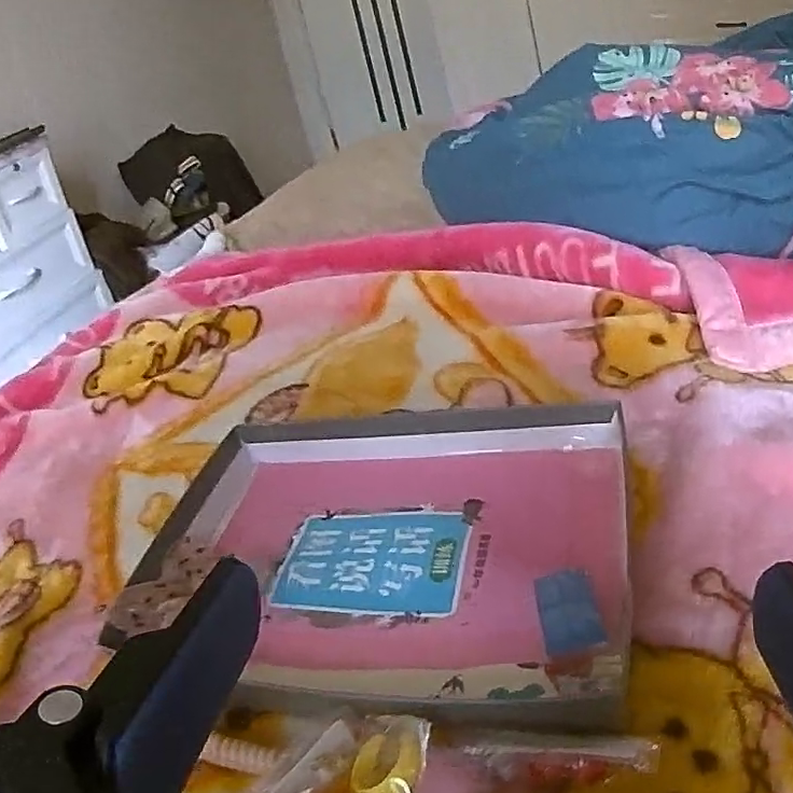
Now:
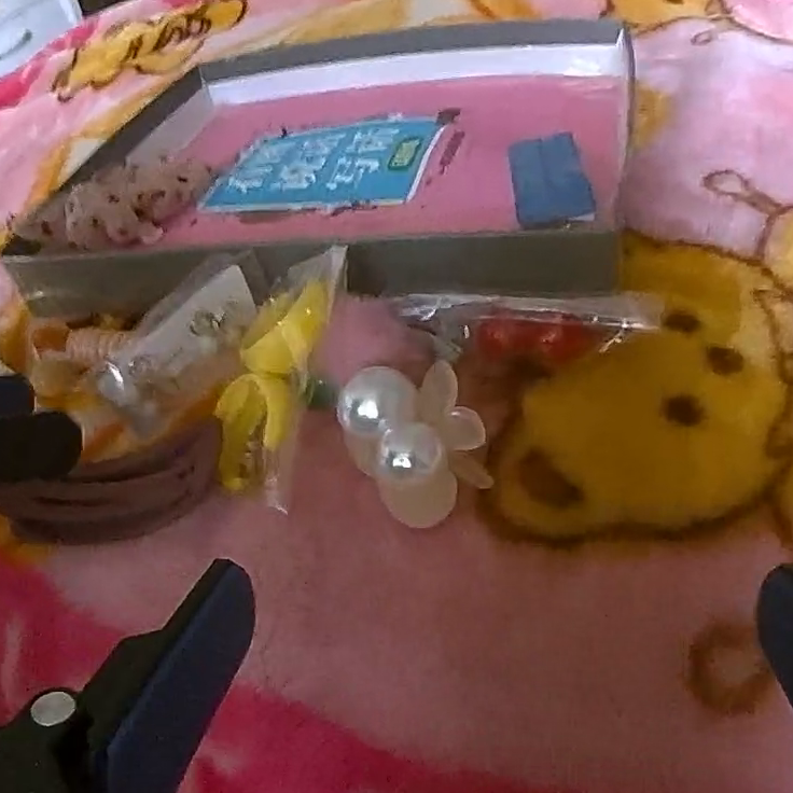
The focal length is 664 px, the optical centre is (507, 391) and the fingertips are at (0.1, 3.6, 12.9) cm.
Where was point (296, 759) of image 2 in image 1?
out of view
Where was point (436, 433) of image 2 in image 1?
out of view
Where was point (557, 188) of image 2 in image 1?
[575, 628]
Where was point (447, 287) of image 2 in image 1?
[502, 734]
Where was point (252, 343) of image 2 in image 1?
[365, 783]
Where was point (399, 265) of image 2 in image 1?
[465, 720]
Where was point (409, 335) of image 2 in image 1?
[481, 775]
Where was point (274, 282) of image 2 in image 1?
[368, 725]
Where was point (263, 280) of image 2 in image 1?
[359, 723]
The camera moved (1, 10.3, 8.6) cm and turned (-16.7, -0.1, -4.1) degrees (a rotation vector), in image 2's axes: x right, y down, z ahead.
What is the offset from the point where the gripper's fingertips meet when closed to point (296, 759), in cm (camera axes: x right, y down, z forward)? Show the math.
Same point in image 1: out of view, so can't triangulate
Depth: about 14.0 cm
Right of the camera: about -5.2 cm
Down from the camera: about 9.1 cm
Offset = (right, down, depth) - fingertips = (-5.2, 9.1, 14.0) - (0.1, 3.6, 12.9) = (-5.3, 5.5, 1.1) cm
Would the fingertips close on that exact spot? no
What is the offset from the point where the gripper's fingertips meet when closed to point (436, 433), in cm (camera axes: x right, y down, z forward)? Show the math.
Same point in image 1: out of view, so can't triangulate
Depth: about 17.3 cm
Right of the camera = (x - centre x) * depth / focal length = (436 - 507) * 17.3 / 664 = -1.8 cm
Down from the camera = (y - centre y) * depth / focal length = (433 - 391) * 17.3 / 664 = 1.1 cm
Offset = (right, down, depth) - fingertips = (-1.8, 1.1, 17.3) - (0.1, 3.6, 12.9) = (-1.9, -2.5, 4.4) cm
Would the fingertips close on that exact spot? no
